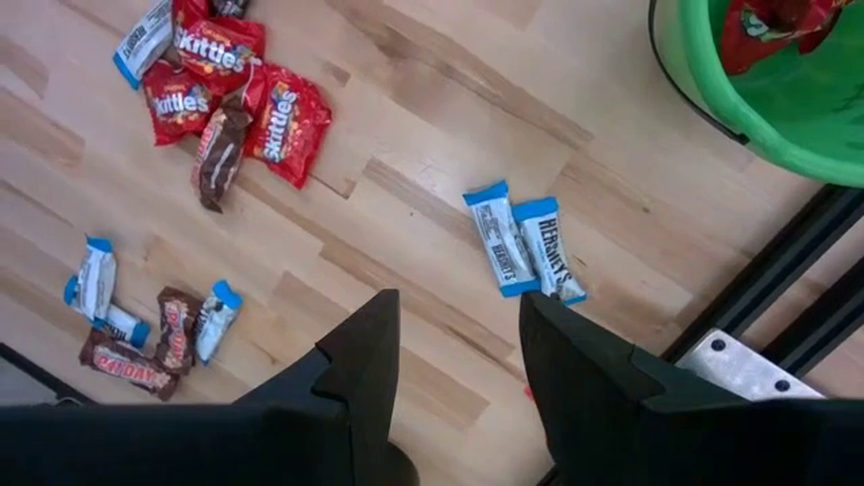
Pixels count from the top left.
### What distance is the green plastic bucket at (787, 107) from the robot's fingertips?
about 27.8 centimeters

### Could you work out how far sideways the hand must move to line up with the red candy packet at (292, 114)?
left 11.9 centimeters

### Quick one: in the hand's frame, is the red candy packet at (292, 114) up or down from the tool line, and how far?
up 2.8 centimeters

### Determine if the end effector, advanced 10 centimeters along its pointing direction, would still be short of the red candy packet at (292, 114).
yes

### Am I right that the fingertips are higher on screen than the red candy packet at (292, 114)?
no

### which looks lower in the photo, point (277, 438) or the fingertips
point (277, 438)

